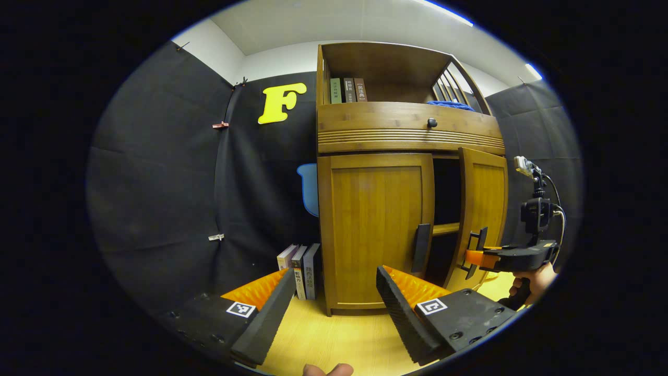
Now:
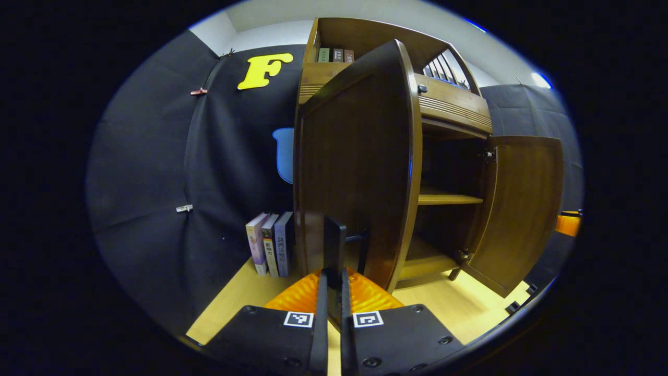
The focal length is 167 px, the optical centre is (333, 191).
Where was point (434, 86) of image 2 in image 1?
[444, 116]
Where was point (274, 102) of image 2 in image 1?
[294, 136]
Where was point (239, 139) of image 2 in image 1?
[265, 174]
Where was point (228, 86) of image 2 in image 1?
[248, 120]
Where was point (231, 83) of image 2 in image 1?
[251, 117]
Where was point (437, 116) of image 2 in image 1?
[450, 149]
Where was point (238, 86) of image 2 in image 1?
[258, 121]
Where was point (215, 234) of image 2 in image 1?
[246, 261]
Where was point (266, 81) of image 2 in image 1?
[284, 115]
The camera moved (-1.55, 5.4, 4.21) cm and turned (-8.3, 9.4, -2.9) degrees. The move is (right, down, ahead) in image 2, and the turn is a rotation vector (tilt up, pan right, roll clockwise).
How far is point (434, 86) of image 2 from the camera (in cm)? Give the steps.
Match in image 1: (444, 116)
Lens distortion: too large to triangulate
Estimated depth ≈ 29.8 cm
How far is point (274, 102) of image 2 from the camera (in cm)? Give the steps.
Match in image 1: (294, 136)
Lens distortion: too large to triangulate
Estimated depth ≈ 70.2 cm
